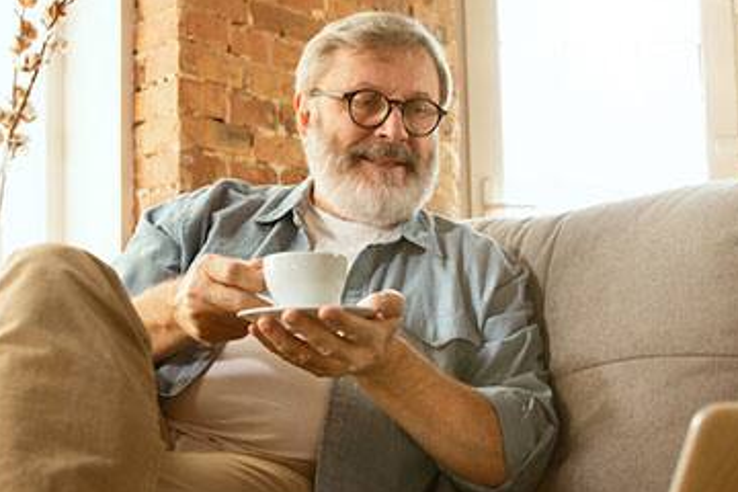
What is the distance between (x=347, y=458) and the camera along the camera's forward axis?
4.06 feet

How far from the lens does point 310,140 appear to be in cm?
163

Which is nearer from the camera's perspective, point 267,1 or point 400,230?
point 400,230

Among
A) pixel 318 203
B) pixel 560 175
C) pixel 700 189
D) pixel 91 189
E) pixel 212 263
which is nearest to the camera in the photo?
pixel 212 263

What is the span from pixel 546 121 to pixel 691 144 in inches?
20.6

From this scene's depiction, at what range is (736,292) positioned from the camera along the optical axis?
126 cm

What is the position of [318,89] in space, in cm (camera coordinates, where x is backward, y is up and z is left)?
(-162, 24, 8)

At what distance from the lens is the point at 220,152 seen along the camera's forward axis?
8.64 feet

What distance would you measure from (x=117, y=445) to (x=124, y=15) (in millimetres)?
1976

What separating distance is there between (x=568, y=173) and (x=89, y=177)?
171 cm

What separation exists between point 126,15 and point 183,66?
0.80 ft

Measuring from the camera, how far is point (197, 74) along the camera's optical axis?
2617 millimetres

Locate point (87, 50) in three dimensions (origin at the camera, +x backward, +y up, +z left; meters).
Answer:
(-2.78, 0.50, 0.73)

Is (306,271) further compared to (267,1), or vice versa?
(267,1)

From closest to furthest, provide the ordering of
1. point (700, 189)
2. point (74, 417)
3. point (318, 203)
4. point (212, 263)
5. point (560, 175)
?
point (74, 417), point (212, 263), point (700, 189), point (318, 203), point (560, 175)

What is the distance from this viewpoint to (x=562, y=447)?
133 cm

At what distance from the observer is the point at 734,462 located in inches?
24.9

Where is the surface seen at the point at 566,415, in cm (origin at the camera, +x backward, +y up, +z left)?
(-135, -22, -26)

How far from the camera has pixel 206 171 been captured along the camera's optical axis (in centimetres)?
258

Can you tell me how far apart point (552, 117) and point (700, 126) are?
0.53 metres

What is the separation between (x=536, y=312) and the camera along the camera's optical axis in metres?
1.46

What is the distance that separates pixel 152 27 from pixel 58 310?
1.80m
